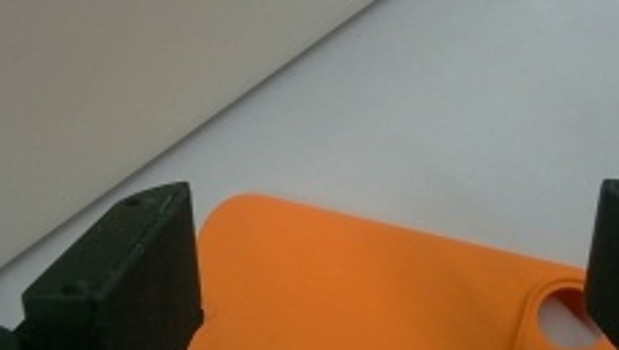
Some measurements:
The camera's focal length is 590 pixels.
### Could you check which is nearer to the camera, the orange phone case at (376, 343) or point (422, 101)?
The orange phone case at (376, 343), it seems.

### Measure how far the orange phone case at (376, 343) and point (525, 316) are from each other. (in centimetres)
Estimated: 4.1 centimetres.

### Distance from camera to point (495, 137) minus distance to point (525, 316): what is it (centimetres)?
5.1 centimetres more distance.

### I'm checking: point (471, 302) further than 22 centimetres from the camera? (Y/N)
N

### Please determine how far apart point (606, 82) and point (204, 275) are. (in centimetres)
15.0 centimetres or so.

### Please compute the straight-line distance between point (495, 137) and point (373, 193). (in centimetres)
Around 4.6 centimetres, point to point.

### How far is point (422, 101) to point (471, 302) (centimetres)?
Straight line: 8.7 centimetres.

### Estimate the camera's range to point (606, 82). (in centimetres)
That's 19.9 centimetres.

